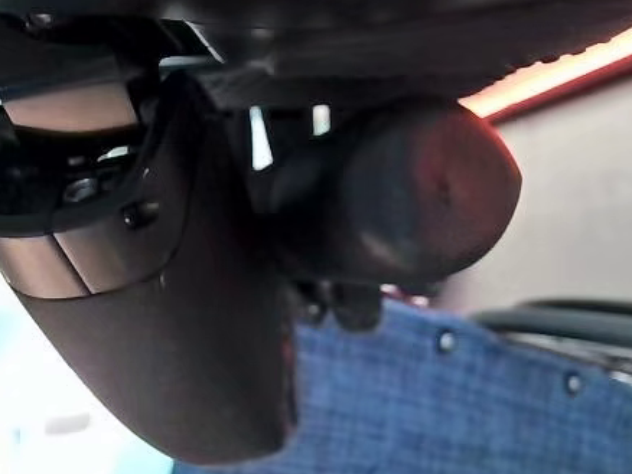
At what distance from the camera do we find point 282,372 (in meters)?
0.08

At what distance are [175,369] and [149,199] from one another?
0.03 metres

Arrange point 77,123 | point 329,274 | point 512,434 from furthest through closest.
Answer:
1. point 512,434
2. point 329,274
3. point 77,123

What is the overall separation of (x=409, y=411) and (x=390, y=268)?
20.5cm

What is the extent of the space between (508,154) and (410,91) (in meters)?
0.02

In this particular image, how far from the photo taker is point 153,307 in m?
0.06

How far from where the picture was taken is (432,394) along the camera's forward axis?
0.841 feet

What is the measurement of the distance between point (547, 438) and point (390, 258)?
301 mm

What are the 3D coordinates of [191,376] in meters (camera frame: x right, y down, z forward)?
(-0.020, 0.022, 0.068)

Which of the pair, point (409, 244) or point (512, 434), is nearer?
point (409, 244)

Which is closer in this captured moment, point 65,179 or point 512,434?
point 65,179

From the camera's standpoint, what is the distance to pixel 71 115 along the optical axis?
5.7 centimetres

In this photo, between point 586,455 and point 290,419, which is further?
point 586,455

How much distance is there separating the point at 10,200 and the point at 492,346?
28.5 cm

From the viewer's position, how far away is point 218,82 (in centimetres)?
6.5

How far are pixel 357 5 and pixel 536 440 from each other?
323 mm

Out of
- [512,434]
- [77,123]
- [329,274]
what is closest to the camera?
[77,123]

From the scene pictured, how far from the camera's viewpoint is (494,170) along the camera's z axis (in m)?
0.07

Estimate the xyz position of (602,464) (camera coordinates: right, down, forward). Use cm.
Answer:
(20.7, 16.6, 32.0)

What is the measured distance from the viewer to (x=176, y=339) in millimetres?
64

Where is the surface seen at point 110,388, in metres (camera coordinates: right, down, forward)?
(-0.033, 0.025, 0.068)

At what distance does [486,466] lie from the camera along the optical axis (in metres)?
0.27

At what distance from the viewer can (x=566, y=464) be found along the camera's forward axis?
0.30 m
